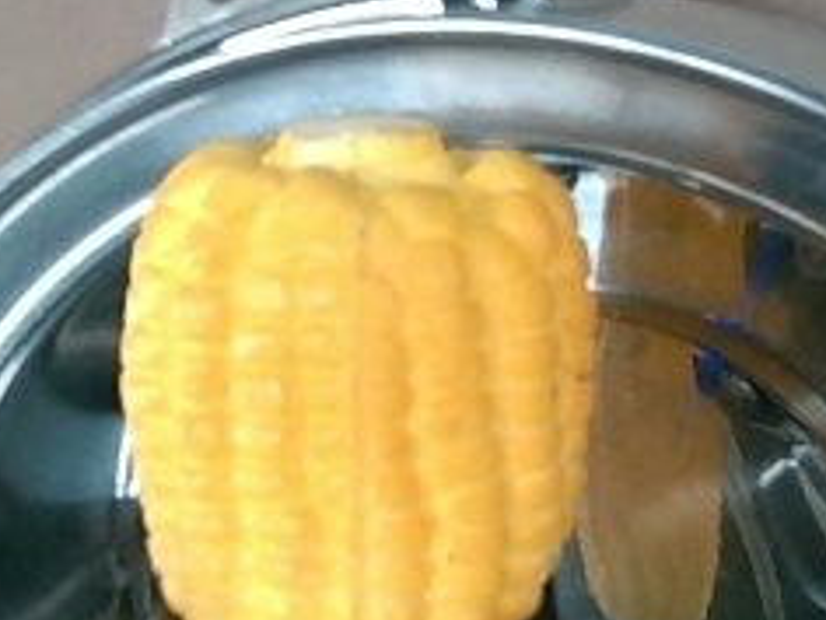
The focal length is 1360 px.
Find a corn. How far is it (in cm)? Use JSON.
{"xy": [358, 327], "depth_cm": 12.6}
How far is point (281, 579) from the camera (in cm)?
13.0
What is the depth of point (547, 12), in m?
0.167
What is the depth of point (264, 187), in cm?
12.9
